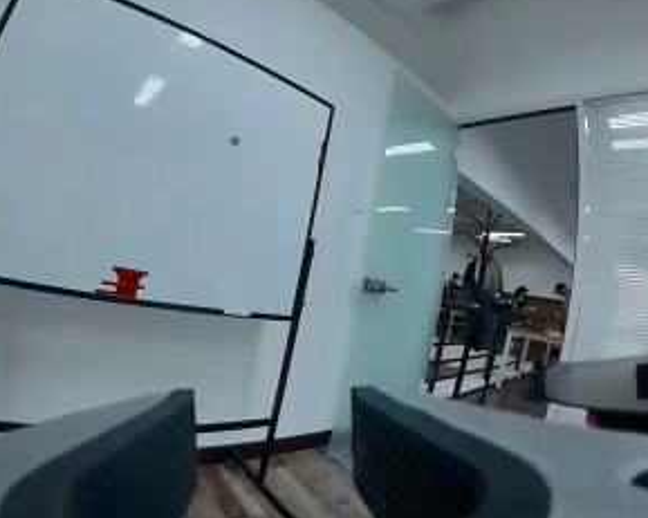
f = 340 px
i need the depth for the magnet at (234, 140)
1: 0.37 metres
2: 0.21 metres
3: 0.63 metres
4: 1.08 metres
4
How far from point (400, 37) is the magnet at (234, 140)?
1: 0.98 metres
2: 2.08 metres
2
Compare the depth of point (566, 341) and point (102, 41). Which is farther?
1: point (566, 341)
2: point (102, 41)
1
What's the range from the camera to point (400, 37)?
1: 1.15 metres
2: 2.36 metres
2
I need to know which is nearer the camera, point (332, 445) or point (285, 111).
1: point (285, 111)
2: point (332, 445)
1
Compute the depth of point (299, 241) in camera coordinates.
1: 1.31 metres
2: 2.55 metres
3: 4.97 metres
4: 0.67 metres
1
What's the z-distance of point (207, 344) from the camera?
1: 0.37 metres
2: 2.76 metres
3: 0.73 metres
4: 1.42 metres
4
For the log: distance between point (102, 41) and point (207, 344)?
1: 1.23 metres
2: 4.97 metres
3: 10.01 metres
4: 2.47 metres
1
